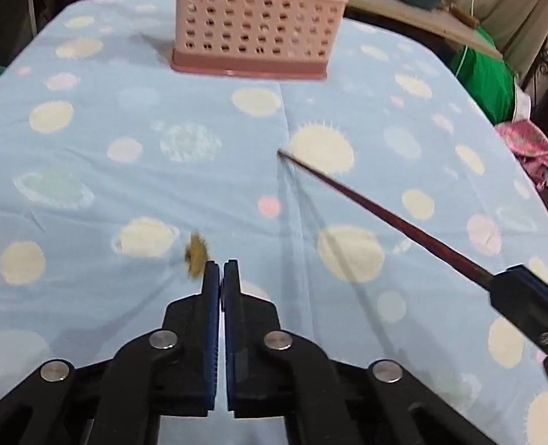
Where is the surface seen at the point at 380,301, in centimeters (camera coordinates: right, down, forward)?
(7.7, 5.8, 24.0)

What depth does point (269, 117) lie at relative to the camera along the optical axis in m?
0.330

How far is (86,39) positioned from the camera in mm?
362

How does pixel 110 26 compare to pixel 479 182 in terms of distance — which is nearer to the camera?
pixel 479 182

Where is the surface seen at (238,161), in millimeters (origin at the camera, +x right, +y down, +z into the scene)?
(-29, -50, 288)

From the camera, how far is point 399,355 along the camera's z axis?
0.218 metres

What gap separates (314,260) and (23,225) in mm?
211

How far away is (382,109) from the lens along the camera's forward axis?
0.384 metres

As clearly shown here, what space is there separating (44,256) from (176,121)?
169mm

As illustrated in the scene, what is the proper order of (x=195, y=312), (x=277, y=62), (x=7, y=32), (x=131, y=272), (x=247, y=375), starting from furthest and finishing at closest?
(x=7, y=32) → (x=277, y=62) → (x=131, y=272) → (x=195, y=312) → (x=247, y=375)

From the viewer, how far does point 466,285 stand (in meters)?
0.262

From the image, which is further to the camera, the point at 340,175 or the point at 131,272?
the point at 340,175

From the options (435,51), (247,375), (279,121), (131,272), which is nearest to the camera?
(247,375)

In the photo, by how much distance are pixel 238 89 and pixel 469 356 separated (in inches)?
13.01

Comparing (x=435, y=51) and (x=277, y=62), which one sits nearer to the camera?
(x=277, y=62)

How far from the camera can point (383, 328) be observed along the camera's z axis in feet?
0.748

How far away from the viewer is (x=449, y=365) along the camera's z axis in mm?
219

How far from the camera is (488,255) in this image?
287 millimetres

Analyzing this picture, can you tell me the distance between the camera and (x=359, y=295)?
0.239m

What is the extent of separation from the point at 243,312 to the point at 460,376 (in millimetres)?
209

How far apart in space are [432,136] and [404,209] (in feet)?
0.453

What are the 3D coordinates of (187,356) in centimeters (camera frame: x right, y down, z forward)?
(-2.0, 3.3, 7.9)

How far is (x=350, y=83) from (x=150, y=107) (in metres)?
0.243
